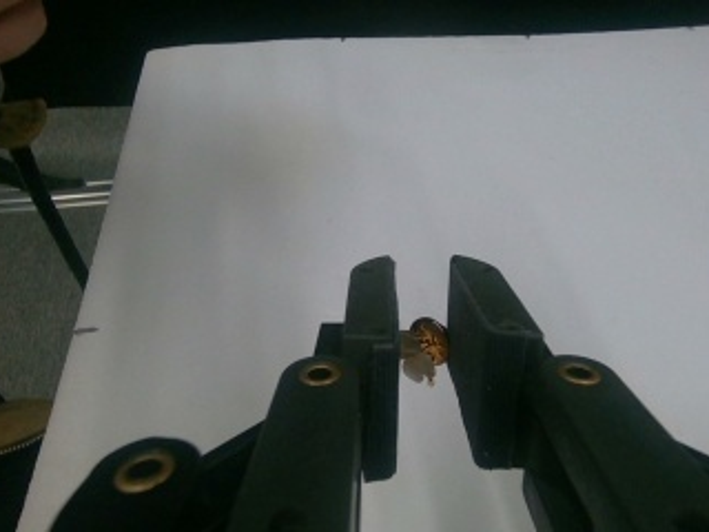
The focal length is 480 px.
camera depth of point <492, 391> ... 0.074 m
point <185, 369> camera range ... 0.177 m
point <216, 200> camera range ... 0.230 m
Euclidean point <473, 109>–point <56, 331> ... 1.060 m
depth reading for point <56, 331> ... 1.040 m
point <645, 162> z distance from camera ... 0.257 m
estimated depth of point <191, 83> ... 0.290 m
point <473, 109> observed depth ... 0.282 m
